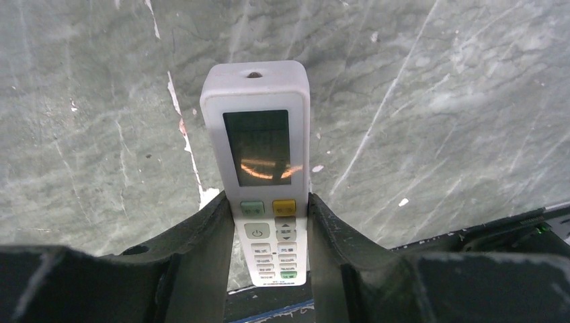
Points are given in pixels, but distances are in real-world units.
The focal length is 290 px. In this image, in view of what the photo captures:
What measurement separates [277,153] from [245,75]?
3.0 cm

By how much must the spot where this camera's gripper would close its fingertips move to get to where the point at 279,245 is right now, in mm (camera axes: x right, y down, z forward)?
(3, 26, 3)

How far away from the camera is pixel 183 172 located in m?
0.19

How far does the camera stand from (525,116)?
0.24m

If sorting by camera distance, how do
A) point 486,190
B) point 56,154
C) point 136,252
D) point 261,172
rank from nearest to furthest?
point 136,252
point 261,172
point 56,154
point 486,190

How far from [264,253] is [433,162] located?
0.561 feet

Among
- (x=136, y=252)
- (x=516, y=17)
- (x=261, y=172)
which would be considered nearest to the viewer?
(x=136, y=252)

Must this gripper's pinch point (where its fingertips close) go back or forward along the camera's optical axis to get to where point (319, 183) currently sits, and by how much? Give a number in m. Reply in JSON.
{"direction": "forward", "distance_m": 0.075}

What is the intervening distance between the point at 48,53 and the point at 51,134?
0.144 feet

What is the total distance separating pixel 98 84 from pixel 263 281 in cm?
14.4

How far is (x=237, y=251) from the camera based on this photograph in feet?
0.82

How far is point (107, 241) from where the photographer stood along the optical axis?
20.4cm

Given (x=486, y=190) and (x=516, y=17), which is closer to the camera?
(x=516, y=17)

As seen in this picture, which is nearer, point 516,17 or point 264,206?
point 264,206

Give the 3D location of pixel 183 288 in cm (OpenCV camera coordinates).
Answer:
(-2.2, 2.8, 6.4)

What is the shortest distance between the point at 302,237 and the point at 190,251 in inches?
3.31

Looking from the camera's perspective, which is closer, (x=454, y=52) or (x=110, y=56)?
(x=110, y=56)

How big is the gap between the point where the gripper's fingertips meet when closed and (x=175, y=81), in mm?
79

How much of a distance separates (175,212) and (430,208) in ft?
0.78

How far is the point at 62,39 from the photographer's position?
0.13m

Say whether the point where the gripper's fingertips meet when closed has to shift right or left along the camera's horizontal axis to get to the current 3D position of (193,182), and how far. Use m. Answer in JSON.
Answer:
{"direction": "left", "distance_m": 0.054}

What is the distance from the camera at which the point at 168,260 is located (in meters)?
0.06

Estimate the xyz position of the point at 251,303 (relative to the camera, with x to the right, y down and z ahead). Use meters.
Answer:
(-0.035, 0.148, 0.306)

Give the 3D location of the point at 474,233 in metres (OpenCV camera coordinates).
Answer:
(0.223, 0.082, 0.337)

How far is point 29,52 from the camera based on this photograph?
128mm

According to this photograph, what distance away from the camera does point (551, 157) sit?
11.36 inches

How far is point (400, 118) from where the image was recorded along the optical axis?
0.677 ft
